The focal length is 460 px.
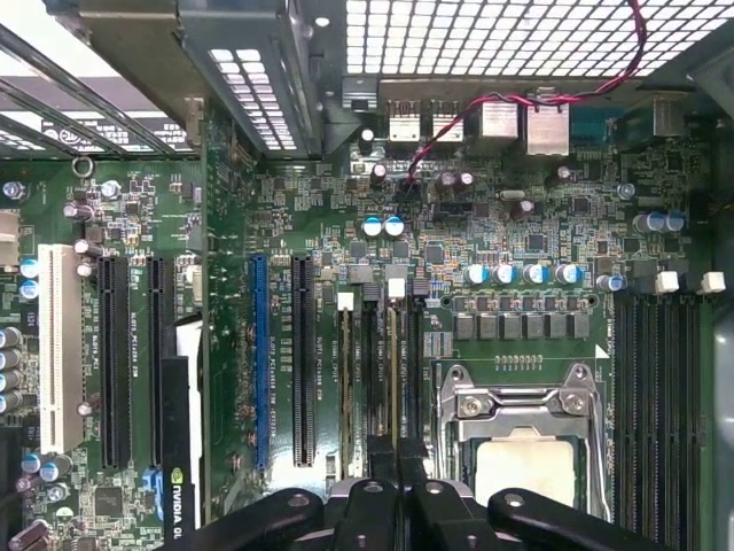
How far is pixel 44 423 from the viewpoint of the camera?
182 mm

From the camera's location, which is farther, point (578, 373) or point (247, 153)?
point (578, 373)

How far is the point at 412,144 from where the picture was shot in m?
0.19

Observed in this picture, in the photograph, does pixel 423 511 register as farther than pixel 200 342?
No

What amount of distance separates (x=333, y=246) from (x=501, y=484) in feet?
0.42

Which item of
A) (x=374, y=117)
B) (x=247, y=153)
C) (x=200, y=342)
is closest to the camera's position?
(x=200, y=342)

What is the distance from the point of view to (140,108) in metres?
0.15

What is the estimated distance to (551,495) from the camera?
0.642 feet

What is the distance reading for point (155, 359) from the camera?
0.645 feet

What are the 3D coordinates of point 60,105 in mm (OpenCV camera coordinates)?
(-96, -56, 141)

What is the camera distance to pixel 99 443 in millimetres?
197

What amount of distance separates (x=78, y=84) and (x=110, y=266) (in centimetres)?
8.3

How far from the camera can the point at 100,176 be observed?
0.20 metres

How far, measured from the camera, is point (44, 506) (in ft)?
0.65

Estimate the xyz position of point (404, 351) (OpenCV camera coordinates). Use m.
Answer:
(0.017, 0.030, 0.199)

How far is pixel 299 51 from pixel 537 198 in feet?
0.43

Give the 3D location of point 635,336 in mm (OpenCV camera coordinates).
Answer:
(122, 25, 204)

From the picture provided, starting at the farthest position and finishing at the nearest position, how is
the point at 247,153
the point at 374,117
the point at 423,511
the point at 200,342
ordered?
the point at 374,117 > the point at 247,153 > the point at 200,342 > the point at 423,511

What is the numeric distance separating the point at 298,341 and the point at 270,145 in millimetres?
80

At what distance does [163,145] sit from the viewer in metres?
0.18

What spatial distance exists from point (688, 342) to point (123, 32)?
0.24m

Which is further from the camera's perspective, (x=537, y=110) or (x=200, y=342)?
(x=537, y=110)

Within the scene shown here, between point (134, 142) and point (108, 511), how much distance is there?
0.521 ft
